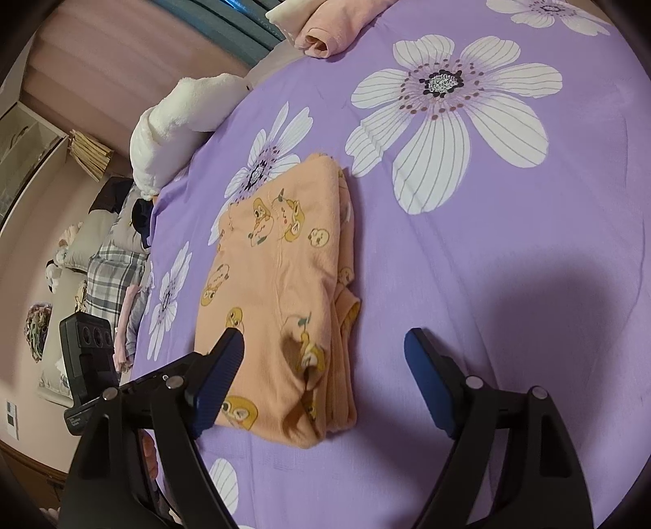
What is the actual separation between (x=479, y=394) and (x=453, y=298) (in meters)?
0.06

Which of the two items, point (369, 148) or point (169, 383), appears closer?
point (169, 383)

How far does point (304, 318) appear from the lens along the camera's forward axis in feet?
0.43

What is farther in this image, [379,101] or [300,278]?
[379,101]

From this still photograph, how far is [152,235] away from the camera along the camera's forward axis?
2.153 feet

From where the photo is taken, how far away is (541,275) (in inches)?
3.29

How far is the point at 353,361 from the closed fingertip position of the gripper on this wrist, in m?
0.02

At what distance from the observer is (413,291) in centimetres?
12.7

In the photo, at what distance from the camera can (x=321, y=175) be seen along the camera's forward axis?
16.4 cm

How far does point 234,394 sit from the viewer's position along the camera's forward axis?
0.14 meters

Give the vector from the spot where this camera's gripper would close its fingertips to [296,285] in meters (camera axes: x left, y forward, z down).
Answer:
(0.018, 0.016, -0.026)

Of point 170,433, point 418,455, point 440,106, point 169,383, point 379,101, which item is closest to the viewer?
point 170,433

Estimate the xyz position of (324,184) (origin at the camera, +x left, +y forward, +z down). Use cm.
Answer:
(0.1, 15.9, -5.4)

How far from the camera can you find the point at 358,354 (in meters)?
0.13

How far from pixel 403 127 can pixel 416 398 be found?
19.5 cm

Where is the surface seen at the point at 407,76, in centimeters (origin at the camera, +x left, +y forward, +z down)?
(-8.5, 19.6, -20.0)

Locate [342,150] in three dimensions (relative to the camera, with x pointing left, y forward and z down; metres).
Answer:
(-0.016, 0.223, -0.112)

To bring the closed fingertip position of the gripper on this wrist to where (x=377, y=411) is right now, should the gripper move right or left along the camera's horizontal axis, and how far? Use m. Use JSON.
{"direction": "right", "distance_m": 0.025}

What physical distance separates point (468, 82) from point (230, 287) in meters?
0.28

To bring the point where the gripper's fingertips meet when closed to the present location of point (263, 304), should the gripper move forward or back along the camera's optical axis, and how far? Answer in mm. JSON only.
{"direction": "forward", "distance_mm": 32}

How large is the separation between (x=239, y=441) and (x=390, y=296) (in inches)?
6.60

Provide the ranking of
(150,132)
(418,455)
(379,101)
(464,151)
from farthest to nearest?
(150,132)
(379,101)
(464,151)
(418,455)

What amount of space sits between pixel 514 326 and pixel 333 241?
0.343 ft

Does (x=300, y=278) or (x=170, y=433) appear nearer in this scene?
(x=170, y=433)

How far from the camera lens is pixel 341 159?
0.22 meters

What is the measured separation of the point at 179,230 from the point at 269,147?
37.1cm

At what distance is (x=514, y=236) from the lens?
0.324ft
